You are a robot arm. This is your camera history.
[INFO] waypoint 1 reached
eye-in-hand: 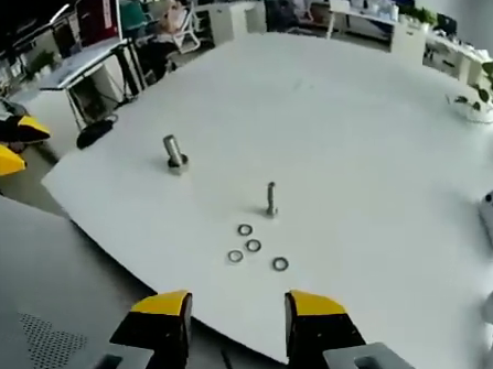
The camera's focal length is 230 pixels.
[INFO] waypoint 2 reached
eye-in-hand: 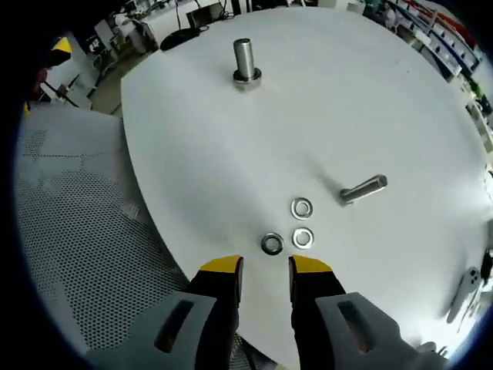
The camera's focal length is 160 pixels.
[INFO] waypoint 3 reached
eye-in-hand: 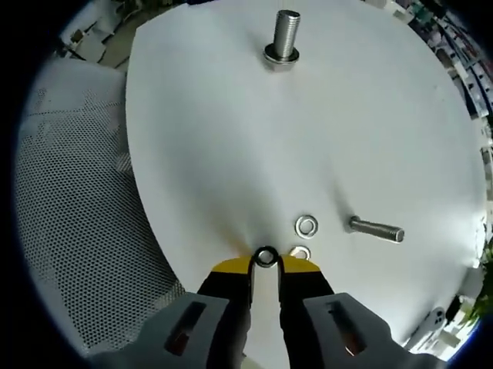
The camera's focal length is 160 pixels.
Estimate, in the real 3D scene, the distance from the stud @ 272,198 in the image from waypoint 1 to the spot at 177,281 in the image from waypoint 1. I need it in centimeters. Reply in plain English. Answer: Best guess: 15.4 cm.
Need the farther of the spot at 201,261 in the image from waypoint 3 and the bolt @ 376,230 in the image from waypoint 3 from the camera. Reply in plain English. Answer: My answer is the spot at 201,261 in the image from waypoint 3.
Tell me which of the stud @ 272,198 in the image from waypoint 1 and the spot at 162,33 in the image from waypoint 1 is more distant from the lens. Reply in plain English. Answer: That's the spot at 162,33 in the image from waypoint 1.
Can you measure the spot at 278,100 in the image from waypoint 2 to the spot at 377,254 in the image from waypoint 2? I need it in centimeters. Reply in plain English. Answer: Best guess: 20.3 cm.
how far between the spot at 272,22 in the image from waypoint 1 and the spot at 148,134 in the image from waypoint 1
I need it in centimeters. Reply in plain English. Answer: About 445.1 cm.
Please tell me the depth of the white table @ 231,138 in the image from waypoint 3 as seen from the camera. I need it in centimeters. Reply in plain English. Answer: Roughly 13.3 cm from the viewpoint.
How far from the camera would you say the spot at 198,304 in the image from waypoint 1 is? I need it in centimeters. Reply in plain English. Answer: 23.7 cm or so.
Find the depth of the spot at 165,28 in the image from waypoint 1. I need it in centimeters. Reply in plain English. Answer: That's 222.0 cm.
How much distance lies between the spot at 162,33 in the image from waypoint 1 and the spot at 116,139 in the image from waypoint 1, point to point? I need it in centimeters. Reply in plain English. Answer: Around 256.6 cm, point to point.
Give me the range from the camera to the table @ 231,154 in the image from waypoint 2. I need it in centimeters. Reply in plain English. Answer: Somewhere near 15.9 cm.
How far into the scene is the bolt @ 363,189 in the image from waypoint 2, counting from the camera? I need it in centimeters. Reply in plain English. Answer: Close to 10.2 cm.
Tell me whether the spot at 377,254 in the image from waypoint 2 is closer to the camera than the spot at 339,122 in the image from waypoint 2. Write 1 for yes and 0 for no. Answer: 1
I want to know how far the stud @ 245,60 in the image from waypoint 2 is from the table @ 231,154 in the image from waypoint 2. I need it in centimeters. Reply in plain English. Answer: It comes to 11.0 cm.
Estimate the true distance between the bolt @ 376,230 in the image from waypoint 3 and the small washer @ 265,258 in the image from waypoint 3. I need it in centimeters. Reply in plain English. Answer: About 8.7 cm, straight-line.
